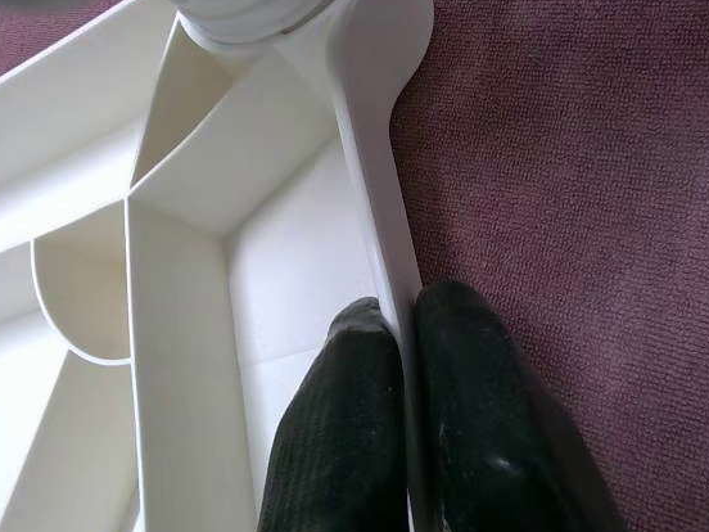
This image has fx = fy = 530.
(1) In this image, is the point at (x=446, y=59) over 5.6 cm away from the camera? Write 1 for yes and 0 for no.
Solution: 1
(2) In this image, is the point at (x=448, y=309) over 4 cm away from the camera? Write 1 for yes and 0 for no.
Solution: 1
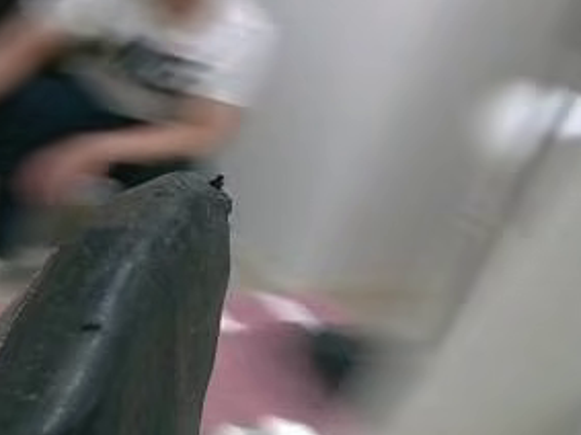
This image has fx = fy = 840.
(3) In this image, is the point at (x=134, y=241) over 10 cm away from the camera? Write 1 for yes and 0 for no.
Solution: 0
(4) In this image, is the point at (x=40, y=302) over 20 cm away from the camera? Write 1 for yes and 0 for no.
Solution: 0
